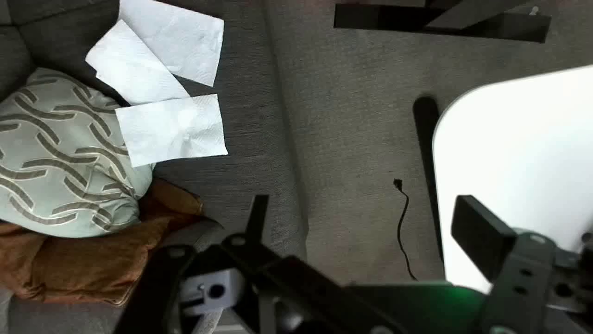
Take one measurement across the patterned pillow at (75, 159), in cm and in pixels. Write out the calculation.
Real size ≈ 39.7 cm
Opposite edges: (75, 80), (75, 237)
Size in the image = 237 − 80 = 157 px
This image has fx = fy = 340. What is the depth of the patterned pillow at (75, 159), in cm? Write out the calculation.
Depth = focal length × real size ÷ size in the image = 340 × 39.7 ÷ 157 = 86.0 cm
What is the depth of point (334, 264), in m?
1.453
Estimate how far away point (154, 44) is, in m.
0.836
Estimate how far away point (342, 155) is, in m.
1.309
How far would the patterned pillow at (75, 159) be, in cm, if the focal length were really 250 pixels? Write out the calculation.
Depth = focal length × real size ÷ size in the image = 250 × 39.7 ÷ 157 = 63.2 cm
